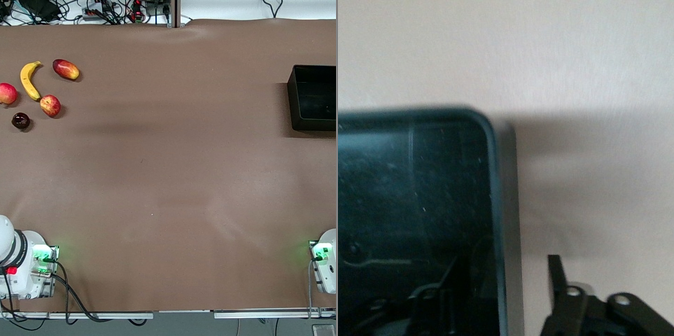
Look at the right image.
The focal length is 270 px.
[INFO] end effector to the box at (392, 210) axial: 4.7 centimeters
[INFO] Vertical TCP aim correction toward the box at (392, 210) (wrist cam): Up
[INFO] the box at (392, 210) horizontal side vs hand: Left
